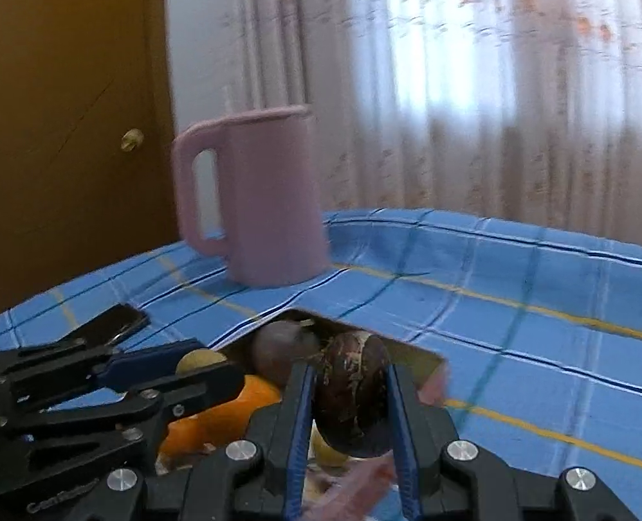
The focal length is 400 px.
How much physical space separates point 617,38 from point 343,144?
4.879 feet

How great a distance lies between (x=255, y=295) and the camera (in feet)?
1.53

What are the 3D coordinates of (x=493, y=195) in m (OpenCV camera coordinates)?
(0.610, -0.236, 1.304)

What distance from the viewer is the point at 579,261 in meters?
0.35

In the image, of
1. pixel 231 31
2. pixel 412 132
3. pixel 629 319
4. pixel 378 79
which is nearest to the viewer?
pixel 629 319

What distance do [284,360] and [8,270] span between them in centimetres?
105.1

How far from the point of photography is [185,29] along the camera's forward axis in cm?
93.0

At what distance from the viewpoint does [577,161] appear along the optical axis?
1331 mm

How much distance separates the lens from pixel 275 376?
0.920 ft

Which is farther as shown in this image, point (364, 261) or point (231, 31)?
point (231, 31)

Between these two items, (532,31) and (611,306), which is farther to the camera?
(532,31)

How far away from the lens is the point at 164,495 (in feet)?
0.22

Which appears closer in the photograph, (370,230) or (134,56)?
(370,230)

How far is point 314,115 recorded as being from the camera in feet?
3.48

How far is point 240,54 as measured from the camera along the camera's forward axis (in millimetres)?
908

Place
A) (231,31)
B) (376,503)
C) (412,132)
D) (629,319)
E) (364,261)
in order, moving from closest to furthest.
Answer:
(376,503)
(629,319)
(364,261)
(231,31)
(412,132)

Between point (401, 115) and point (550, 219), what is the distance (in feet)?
2.36

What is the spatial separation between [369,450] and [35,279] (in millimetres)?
1175

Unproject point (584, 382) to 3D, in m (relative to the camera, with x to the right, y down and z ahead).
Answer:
(0.205, 0.095, 0.249)

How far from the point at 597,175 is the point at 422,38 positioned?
1003 millimetres

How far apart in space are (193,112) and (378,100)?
52.6cm

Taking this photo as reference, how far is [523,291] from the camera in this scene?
1.224 feet

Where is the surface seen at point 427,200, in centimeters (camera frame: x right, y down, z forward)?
(34.7, -20.0, 125.6)
